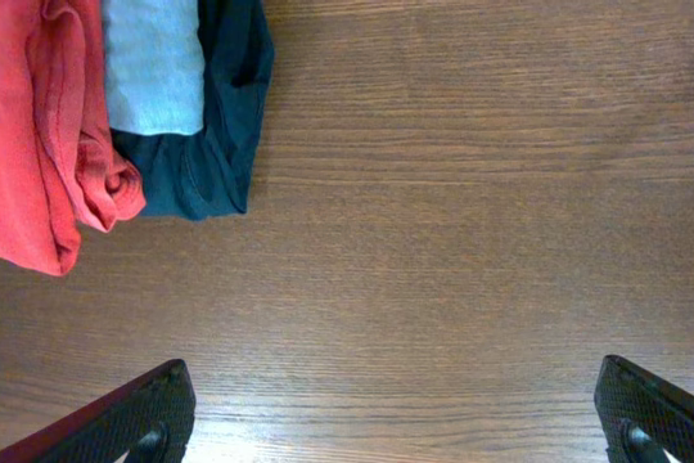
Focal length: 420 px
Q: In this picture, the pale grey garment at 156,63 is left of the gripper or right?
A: left
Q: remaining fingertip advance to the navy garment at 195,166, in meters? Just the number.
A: 0.167
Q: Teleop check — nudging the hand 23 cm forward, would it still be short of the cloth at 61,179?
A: No.
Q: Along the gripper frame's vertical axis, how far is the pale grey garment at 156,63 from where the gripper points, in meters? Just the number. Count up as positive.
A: 0.057
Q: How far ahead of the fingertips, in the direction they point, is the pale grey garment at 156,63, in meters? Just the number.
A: 0.149
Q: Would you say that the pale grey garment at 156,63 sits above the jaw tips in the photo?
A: Yes.
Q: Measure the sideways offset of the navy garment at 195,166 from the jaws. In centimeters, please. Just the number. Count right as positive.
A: -11.9
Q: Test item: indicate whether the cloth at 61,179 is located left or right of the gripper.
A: left
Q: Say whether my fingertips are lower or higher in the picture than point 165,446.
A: Higher.
